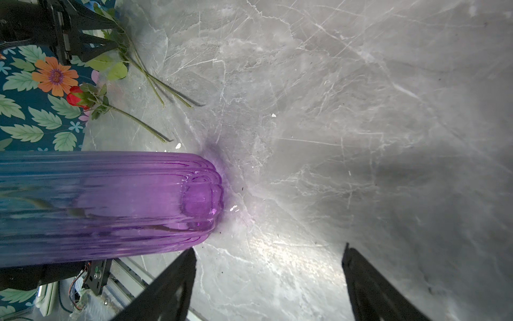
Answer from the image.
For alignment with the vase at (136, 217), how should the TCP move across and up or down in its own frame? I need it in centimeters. left: 11.7 centimeters / down: 3.0 centimeters
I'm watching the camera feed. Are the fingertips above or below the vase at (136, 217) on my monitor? below
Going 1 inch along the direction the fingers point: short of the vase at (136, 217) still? yes
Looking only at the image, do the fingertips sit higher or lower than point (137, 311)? higher
